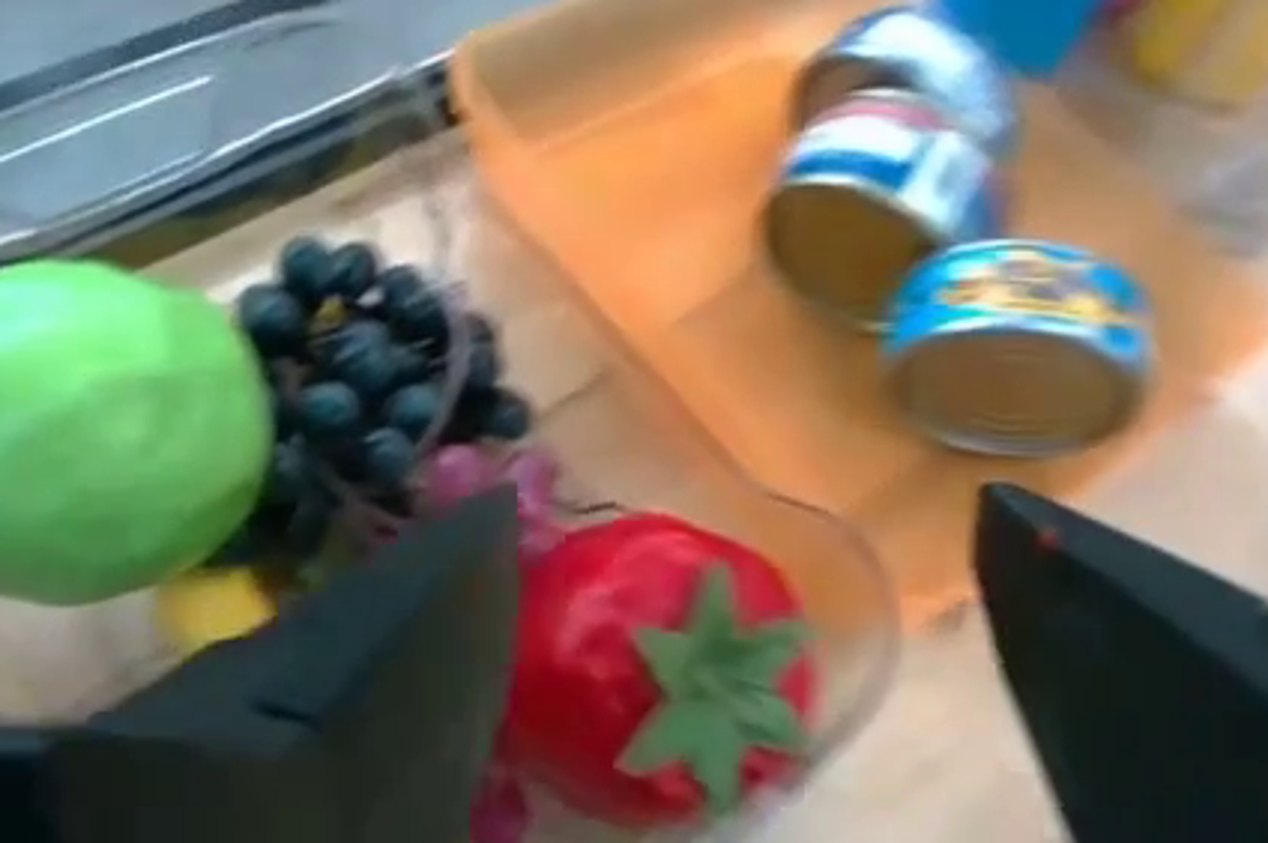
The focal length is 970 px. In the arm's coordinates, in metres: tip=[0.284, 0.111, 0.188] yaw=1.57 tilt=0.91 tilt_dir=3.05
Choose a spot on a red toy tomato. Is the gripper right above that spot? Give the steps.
Red toy tomato: pixel (665, 659)
Spot straight below the gripper: (671, 696)
Error right in the image ≈ -0.001 m
Error up in the image ≈ 0.007 m
Image right, in the arm's axes = (cos(yaw), sin(yaw)) = (cos(1.57), sin(1.57)) = (0.001, 1.000)
Image up, in the arm's axes = (-sin(yaw), cos(yaw)) = (-1.000, 0.001)
Move = error right × image right + error up × image up = -0.001 × (0.001, 1.000) + 0.007 × (-1.000, 0.001) = (-0.007, -0.001) m
New position = tip + move = (0.284, 0.111) + (-0.007, -0.001) = (0.277, 0.110) m
Distance to move = √((-0.007)² + (-0.001)²) = 0.007 m
Lined up (within 0.02 m)? 0.007 < 0.02, so yes
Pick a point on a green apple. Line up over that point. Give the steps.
Green apple: pixel (85, 372)
Spot straight below the gripper: (671, 696)
Error right in the image ≈ -0.124 m
Error up in the image ≈ 0.062 m
Image right, in the arm's axes = (cos(yaw), sin(yaw)) = (cos(1.57), sin(1.57)) = (0.001, 1.000)
Image up, in the arm's axes = (-sin(yaw), cos(yaw)) = (-1.000, 0.001)
Move = error right × image right + error up × image up = -0.124 × (0.001, 1.000) + 0.062 × (-1.000, 0.001) = (-0.062, -0.124) m
New position = tip + move = (0.284, 0.111) + (-0.062, -0.124) = (0.222, -0.013) m
Distance to move = √((-0.062)² + (-0.124)²) = 0.139 m
Lined up to begin with (within 0.02 m)? 0.139 ≥ 0.02, so no
